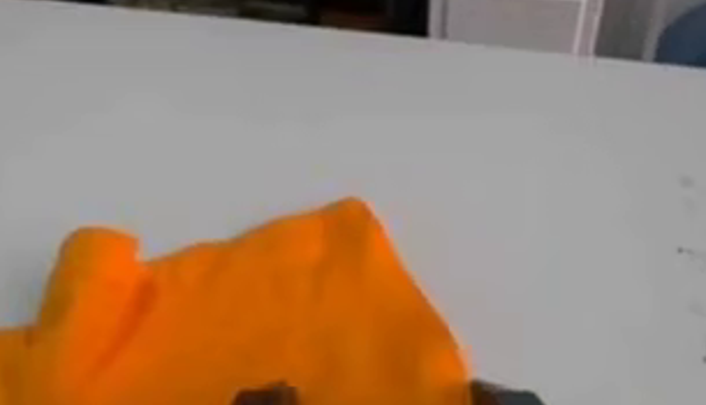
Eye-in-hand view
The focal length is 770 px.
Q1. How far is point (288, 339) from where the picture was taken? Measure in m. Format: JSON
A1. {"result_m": 0.253}

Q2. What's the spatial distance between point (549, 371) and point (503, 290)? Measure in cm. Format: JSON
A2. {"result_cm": 3.7}

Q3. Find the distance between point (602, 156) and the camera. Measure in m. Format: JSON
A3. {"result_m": 0.332}

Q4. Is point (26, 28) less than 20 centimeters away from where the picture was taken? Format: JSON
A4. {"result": false}

